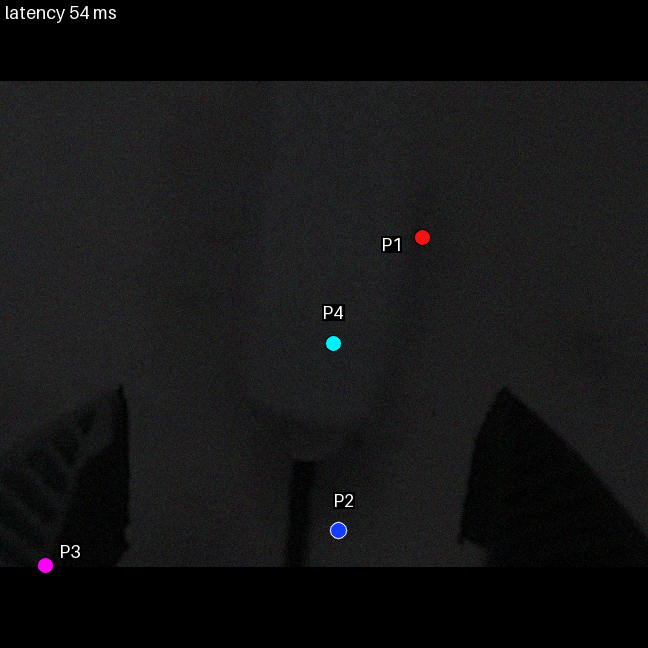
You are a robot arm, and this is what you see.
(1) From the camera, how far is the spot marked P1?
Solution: 153 mm
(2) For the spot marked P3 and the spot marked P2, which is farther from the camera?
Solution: the spot marked P2
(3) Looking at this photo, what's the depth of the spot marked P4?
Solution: 147 mm
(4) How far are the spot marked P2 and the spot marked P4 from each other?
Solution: 34 mm
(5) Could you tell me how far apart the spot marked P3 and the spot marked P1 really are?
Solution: 80 mm
